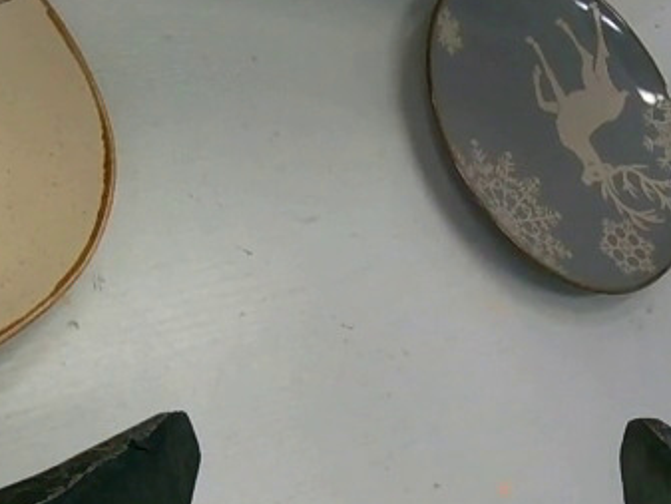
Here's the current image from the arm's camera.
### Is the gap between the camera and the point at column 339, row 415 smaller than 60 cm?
yes

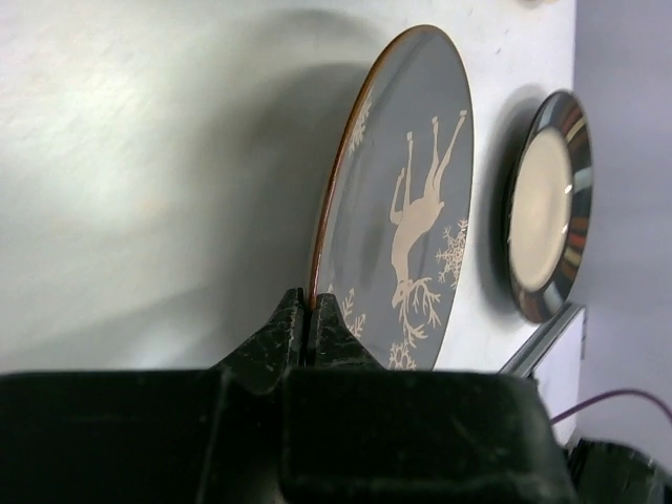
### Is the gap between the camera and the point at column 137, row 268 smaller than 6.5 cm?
no

